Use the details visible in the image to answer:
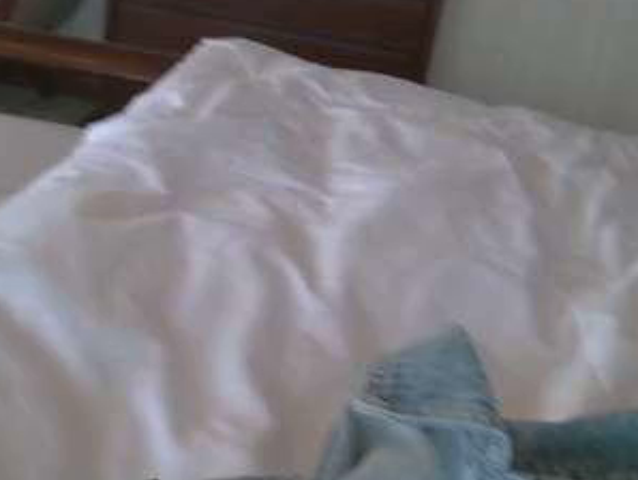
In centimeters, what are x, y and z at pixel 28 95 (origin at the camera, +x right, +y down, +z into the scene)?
(-108.1, -53.5, 316.6)

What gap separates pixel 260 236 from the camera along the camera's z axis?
2.208 feet

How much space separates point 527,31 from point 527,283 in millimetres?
2908

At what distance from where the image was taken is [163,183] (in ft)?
2.52

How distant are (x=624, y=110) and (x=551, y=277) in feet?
9.87

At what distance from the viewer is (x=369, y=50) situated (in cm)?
297.9

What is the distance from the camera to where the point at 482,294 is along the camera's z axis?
2.205 feet

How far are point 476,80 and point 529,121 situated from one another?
213.5 cm

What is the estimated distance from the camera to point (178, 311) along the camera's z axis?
0.54 metres

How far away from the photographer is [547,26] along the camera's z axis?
340.5cm

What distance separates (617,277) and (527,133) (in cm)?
60.5

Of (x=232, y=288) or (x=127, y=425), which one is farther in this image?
(x=232, y=288)

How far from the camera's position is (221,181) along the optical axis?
0.82 metres

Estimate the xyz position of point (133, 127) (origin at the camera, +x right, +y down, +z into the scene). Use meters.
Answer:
(-0.196, -0.118, 0.901)

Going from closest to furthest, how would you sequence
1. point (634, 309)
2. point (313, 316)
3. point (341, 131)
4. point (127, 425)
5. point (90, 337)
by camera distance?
point (127, 425) < point (90, 337) < point (313, 316) < point (634, 309) < point (341, 131)

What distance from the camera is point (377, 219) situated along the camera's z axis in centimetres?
76.3

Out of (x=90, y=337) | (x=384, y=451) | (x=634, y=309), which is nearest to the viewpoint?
(x=384, y=451)

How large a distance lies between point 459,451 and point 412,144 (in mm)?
751

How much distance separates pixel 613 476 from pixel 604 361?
0.18m

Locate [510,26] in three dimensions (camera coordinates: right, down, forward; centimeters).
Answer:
(75.4, -83.4, 340.8)

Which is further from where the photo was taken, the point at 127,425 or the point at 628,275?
the point at 628,275

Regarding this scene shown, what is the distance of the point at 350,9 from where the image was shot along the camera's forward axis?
2939 millimetres
